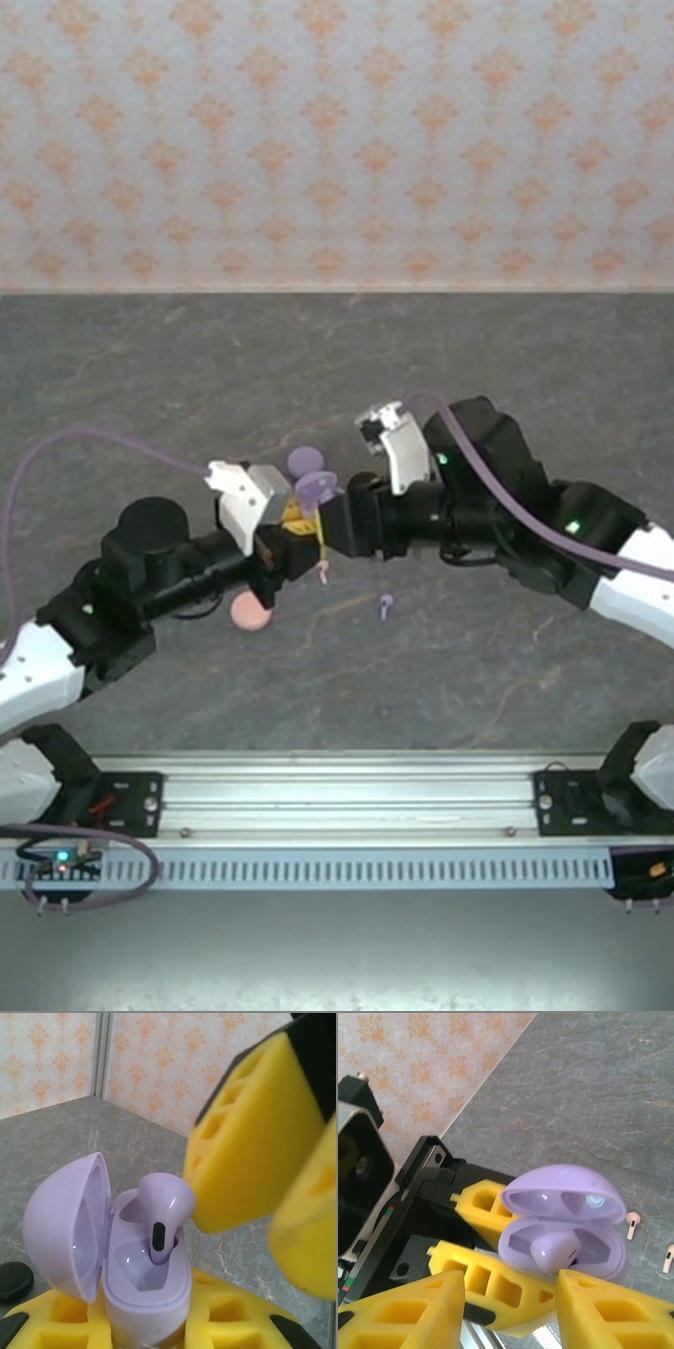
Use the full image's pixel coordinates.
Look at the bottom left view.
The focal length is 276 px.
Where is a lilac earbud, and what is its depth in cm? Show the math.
Position in the image: (165, 1206)
Edge pixels: (146, 1221), (192, 1211)
Size in the image = √((192 - 146)² + (1221 - 1211)²) = 47 px
True size ≈ 1.2 cm
Depth = focal length · true size / size in the image = 276 · 1.2 / 47 = 7.0 cm
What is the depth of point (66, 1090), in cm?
77.9
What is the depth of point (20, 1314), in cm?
6.2
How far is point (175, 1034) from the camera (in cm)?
68.1
